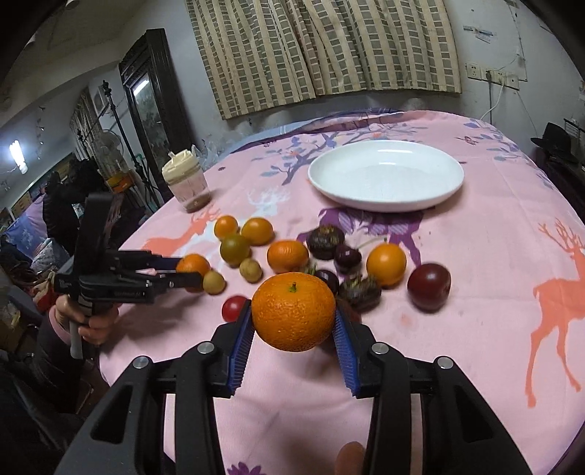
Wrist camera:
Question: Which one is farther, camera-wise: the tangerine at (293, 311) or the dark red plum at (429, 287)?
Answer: the dark red plum

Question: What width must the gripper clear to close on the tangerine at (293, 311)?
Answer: approx. 0.042 m

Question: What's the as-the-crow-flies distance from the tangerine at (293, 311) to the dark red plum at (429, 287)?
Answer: approx. 0.118 m

